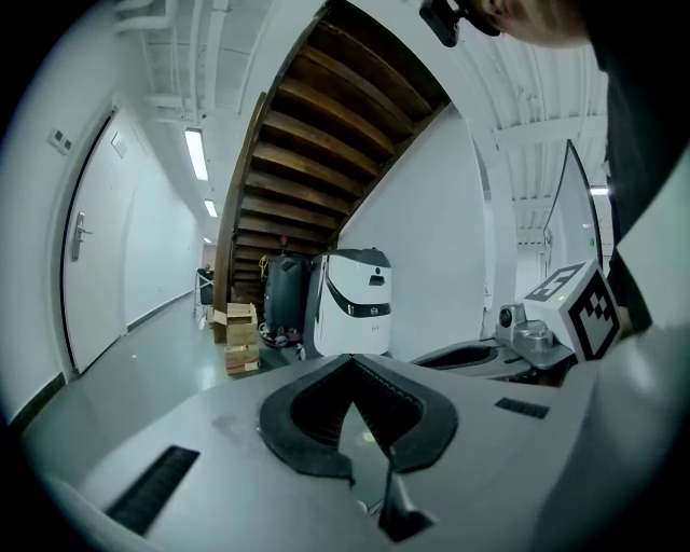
Input: I need the actual distance from the surface at (203, 248) to the surface at (210, 266), not the on-screen one.
(A) 65cm (B) 33cm
Output: A
Input: the camera and the surface at (210, 266) more than 980cm apart?
(A) No (B) Yes
Output: A
Input: I wonder if the surface at (228, 208) is further away from the camera than the surface at (203, 248).
(A) Yes (B) No
Output: B
Input: Does the camera see the surface at (450, 308) from a shorter distance than the surface at (405, 257)?
(A) Yes (B) No
Output: A
Input: quick check: the surface at (433, 136) or the surface at (359, 183) closer to cam?
(A) the surface at (359, 183) (B) the surface at (433, 136)
Output: B
